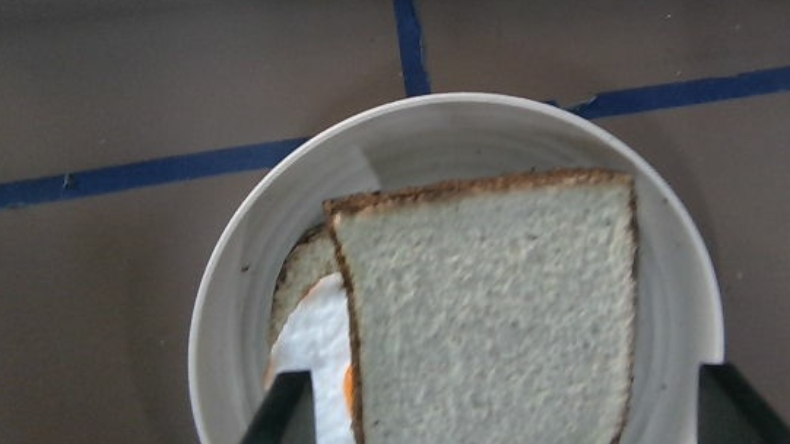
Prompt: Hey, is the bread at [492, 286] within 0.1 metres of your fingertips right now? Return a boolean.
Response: true

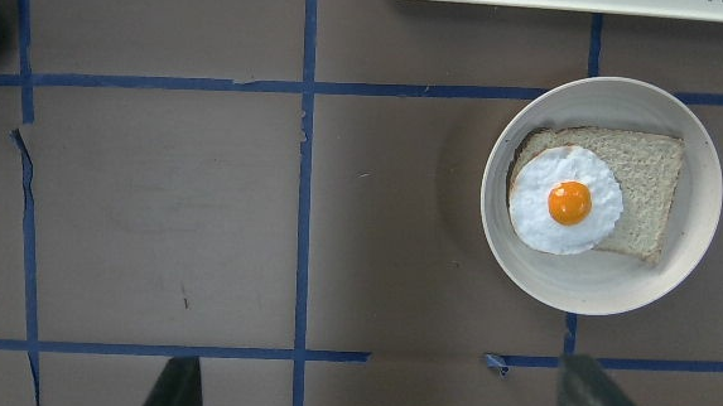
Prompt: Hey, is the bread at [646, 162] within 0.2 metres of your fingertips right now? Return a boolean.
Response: false

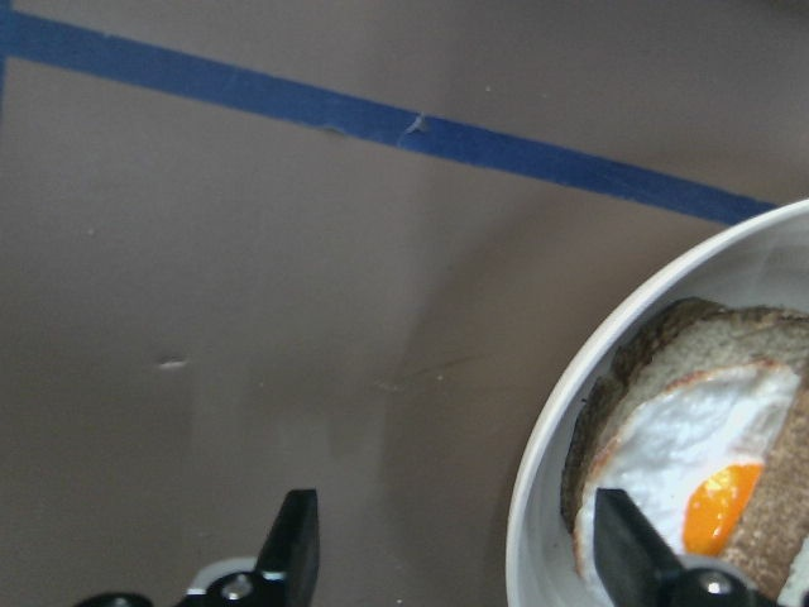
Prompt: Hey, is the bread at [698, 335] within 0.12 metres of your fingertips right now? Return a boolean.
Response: true

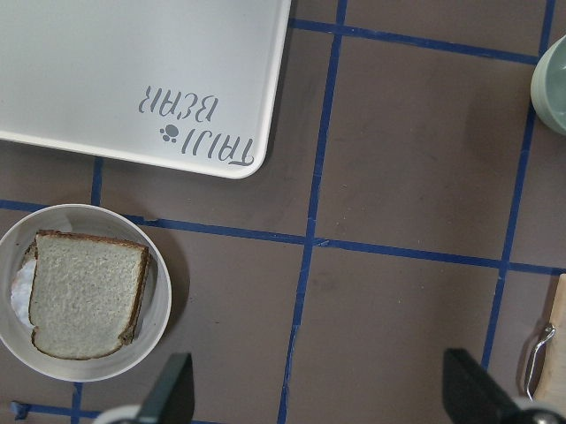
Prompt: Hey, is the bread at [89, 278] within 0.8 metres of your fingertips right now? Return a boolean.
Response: true

